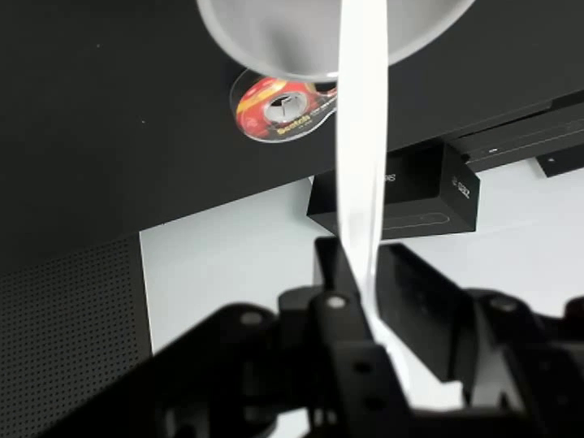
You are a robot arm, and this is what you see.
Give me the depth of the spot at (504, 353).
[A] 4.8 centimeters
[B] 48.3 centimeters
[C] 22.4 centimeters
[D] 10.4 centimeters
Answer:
D
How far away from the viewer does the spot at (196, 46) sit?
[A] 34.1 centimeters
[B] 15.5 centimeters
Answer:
A
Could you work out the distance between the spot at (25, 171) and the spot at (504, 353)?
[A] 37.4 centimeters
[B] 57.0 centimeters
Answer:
A
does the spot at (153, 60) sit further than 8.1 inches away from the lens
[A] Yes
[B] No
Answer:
A
